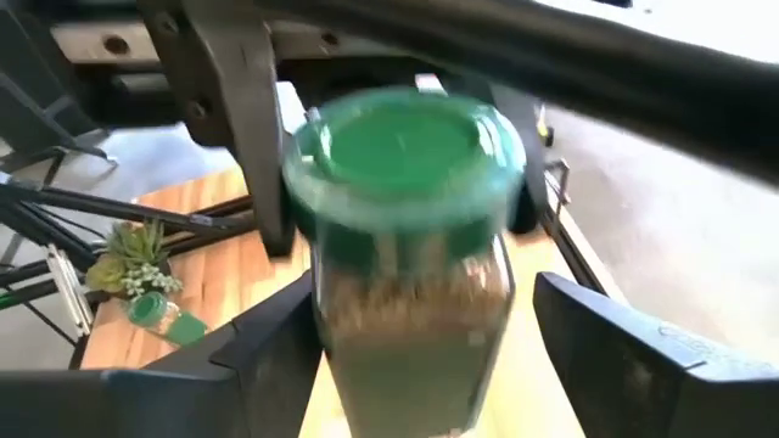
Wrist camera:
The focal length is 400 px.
(1) How far is the green-lidded spice jar at (x=404, y=164) from where the fingertips are? (Unit: cm)
Solution: 5
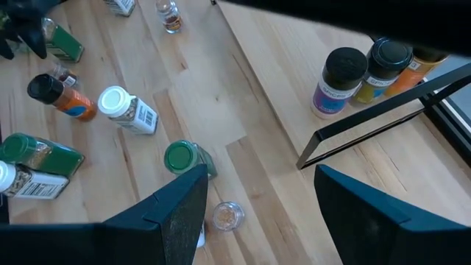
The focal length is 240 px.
(2) How far is the dark-lidded jar at (x=390, y=54) from where the fingertips are? (Unit: cm)
Solution: 24
